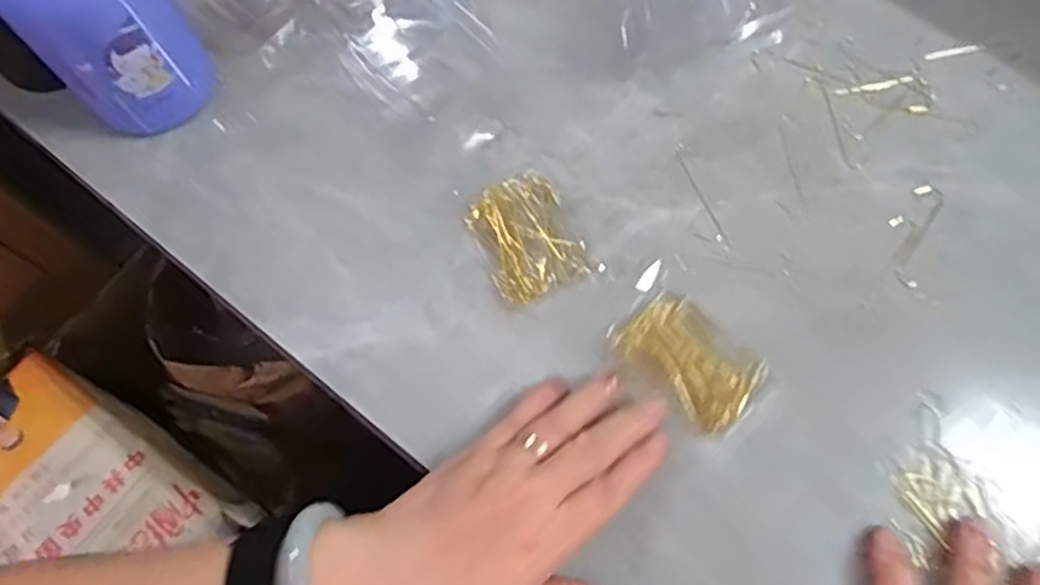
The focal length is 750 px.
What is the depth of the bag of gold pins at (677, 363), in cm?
38.3
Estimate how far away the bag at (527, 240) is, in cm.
40.9
